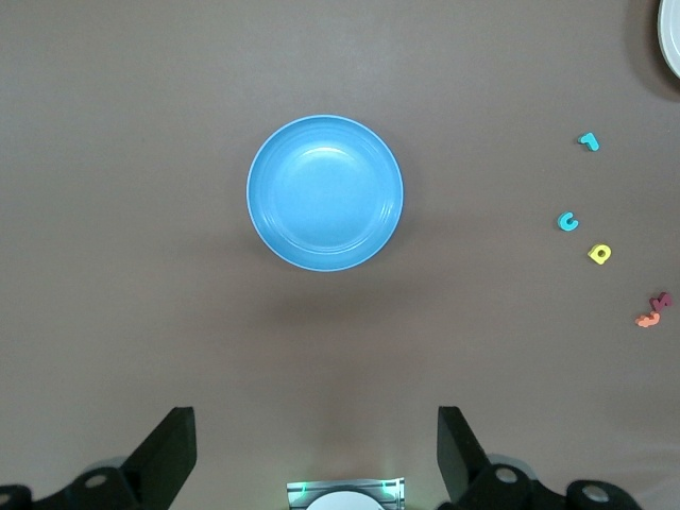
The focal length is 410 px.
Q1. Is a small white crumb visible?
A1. nope

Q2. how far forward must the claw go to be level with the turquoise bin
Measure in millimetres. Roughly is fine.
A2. I don't see any turquoise bin in this image.

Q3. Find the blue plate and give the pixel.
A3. (325, 192)

